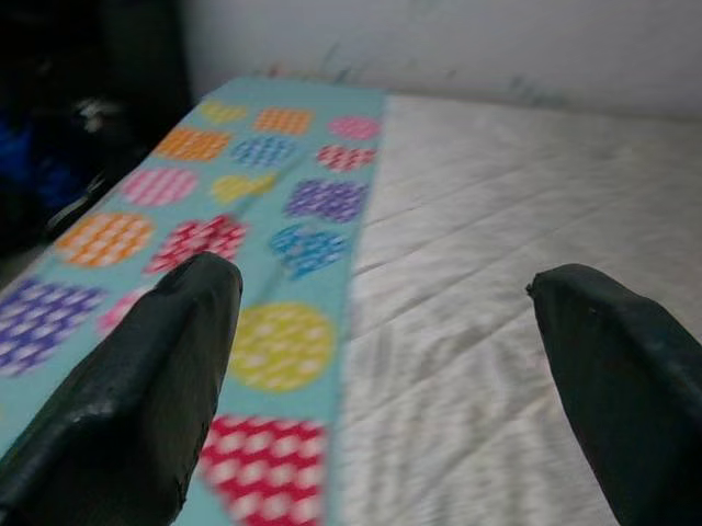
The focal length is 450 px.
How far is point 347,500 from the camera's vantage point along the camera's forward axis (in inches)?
16.25

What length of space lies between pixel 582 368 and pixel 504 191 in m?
0.865

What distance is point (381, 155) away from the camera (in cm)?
98.5

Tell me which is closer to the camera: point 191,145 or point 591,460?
point 591,460

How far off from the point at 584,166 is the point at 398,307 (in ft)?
2.161

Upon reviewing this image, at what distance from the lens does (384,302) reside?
62.2 cm

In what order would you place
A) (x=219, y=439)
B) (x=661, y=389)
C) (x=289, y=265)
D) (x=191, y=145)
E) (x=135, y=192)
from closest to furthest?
(x=661, y=389)
(x=219, y=439)
(x=289, y=265)
(x=135, y=192)
(x=191, y=145)

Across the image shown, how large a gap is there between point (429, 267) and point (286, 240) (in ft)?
0.750

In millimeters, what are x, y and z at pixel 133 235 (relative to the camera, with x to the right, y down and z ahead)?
(-346, -40, 708)

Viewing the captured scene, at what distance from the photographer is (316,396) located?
0.495 meters

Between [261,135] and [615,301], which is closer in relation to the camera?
[615,301]

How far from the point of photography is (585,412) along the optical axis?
0.270 feet

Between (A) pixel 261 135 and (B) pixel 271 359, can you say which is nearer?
(B) pixel 271 359

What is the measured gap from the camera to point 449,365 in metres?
0.543

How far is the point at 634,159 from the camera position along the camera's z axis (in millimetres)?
1046

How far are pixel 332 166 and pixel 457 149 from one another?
0.311 meters

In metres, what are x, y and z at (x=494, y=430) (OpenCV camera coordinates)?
(0.152, 0.182, 0.477)

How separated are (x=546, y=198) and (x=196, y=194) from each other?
2.187 feet

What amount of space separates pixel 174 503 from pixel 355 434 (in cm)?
42.2

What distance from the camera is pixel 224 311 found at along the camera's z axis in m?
0.088

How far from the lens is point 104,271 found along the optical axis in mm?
640

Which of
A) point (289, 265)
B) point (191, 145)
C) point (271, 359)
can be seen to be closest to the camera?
point (271, 359)

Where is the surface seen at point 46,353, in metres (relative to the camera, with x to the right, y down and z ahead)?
(-0.356, 0.109, 0.521)
